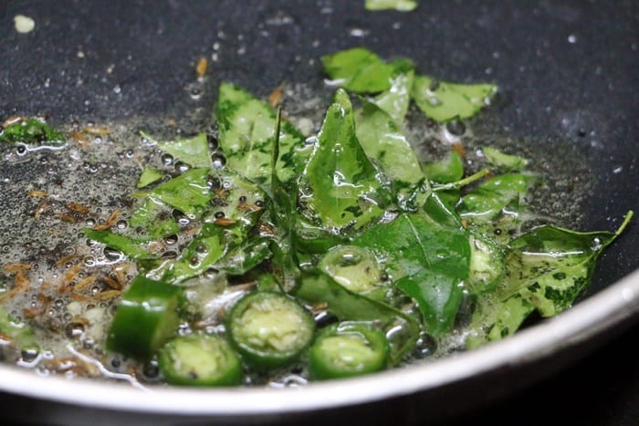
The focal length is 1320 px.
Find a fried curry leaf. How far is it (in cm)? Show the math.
Position in the image: (282, 223)
Edges: (278, 109), (288, 292)
Apparent size = √((288 − 278)² + (292 − 109)²) = 183 px
Physical size ≈ 2.9 cm
Depth = focal length × physical size ÷ apparent size = 1320 × 2.9 ÷ 183 = 20.9 cm
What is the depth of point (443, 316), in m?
0.202
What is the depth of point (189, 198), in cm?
22.3
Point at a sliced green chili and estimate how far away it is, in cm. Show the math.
Position in the image: (269, 328)
Edges: (227, 324), (312, 334)
Apparent size = √((312 − 227)² + (334 − 324)²) = 86 px
Physical size ≈ 1.3 cm
Depth = focal length × physical size ÷ apparent size = 1320 × 1.3 ÷ 86 = 20.0 cm
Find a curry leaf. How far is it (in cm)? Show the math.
Position in the image: (540, 277)
Edges: (469, 341), (632, 212)
Apparent size = √((632 − 469)² + (341 − 212)²) = 208 px
Physical size ≈ 3.3 cm
Depth = focal length × physical size ÷ apparent size = 1320 × 3.3 ÷ 208 = 20.9 cm
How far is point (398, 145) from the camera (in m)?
0.231
